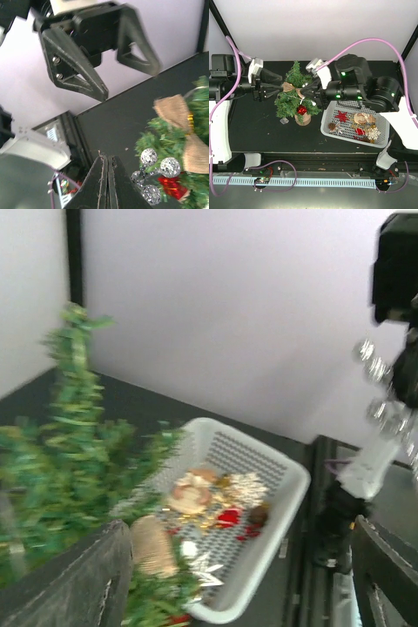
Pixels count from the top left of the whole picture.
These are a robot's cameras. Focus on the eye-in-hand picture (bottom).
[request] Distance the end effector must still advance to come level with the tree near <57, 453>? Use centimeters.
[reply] around 5.6 cm
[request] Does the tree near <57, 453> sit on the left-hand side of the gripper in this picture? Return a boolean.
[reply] true
